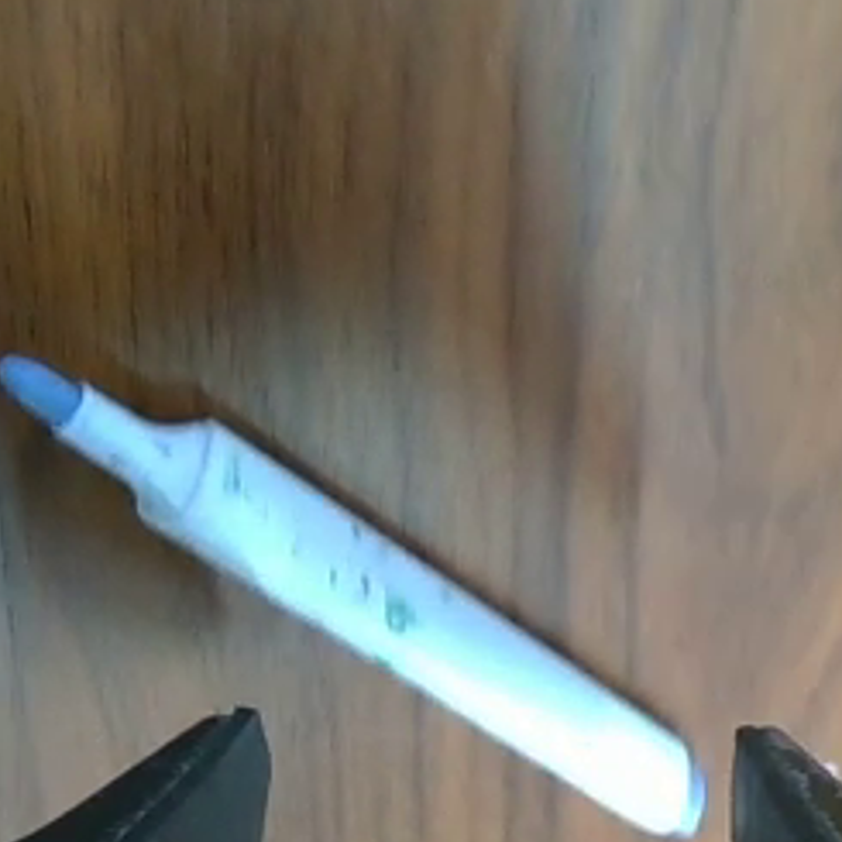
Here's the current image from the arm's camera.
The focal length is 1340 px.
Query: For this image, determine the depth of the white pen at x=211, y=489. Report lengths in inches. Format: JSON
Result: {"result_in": 5.4}
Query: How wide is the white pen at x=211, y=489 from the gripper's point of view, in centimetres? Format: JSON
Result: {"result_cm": 1.2}
